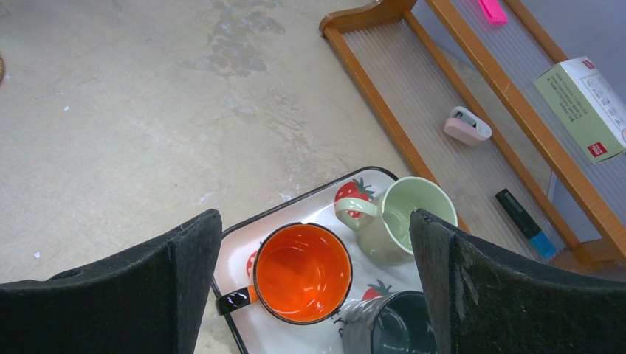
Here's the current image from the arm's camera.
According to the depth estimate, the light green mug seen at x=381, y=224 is 12.7 inches from the camera.
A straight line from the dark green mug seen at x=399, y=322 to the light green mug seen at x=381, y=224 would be 4.9 inches long.
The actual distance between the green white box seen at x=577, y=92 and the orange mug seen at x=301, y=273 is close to 13.6 inches.
